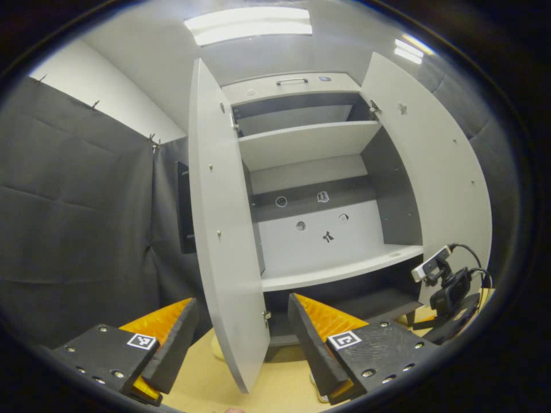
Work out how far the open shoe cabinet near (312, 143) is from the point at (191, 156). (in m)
0.502 m

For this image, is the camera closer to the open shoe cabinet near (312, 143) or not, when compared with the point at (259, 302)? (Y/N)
N

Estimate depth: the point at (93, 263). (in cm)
48.1 cm

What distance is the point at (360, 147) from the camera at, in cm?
66.6 cm

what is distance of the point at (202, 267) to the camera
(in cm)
17.2 cm

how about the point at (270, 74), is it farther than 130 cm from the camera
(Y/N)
N

